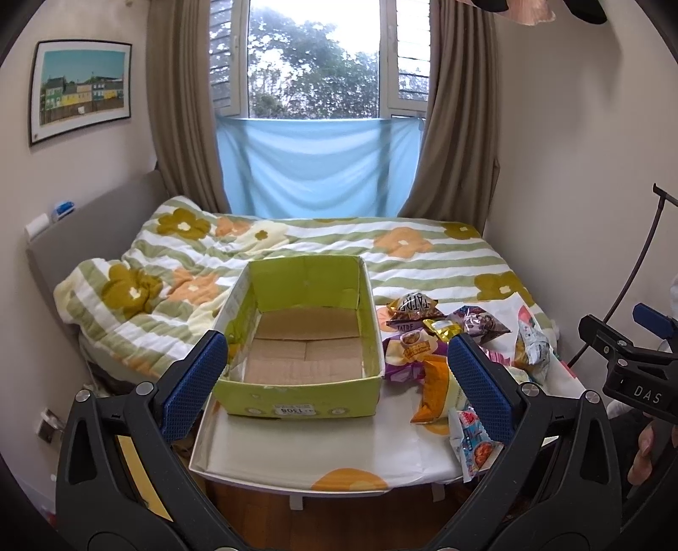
I want to know how far the spot at pixel (282, 293) is from the camera. [m] A rough figure will do. -> 0.57
Work out how far the spot at pixel (318, 334) is from the camera's viewpoint. [m] A rough figure will do. -> 0.52
Say the depth of the spot at pixel (286, 107). [m] A rough figure will do. -> 1.40
Please give distance of the spot at pixel (359, 271) from the spot at pixel (318, 334). [m] A rough figure will do. -> 0.16
Looking at this photo, is the spot at pixel (359, 271) or the spot at pixel (286, 203) farther from where the picture was taken? -> spot at pixel (286, 203)
Depth reading at the spot at pixel (134, 121)? [m] A rough figure will do. -> 1.03
